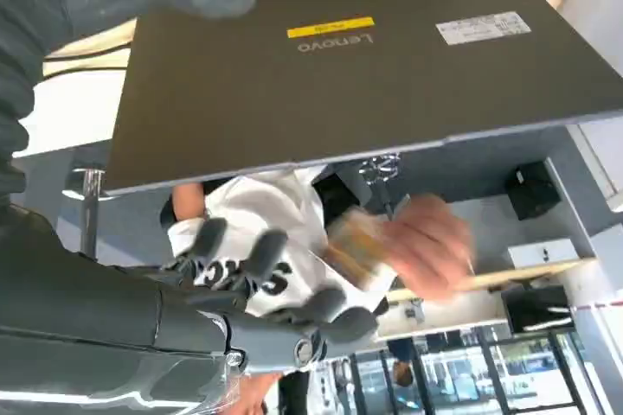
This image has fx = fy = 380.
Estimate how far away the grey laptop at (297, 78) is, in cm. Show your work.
Physical span ≈ 36.5 cm
Endpoints: (120, 104), (580, 37)
Apparent span = √((580 − 120)² + (104 − 37)²) = 465 px
Depth = focal length × physical span ÷ apparent span = 380 × 36.5 ÷ 465 = 29.8 cm
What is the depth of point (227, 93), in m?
0.300
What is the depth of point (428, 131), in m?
0.255
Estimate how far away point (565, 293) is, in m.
2.463
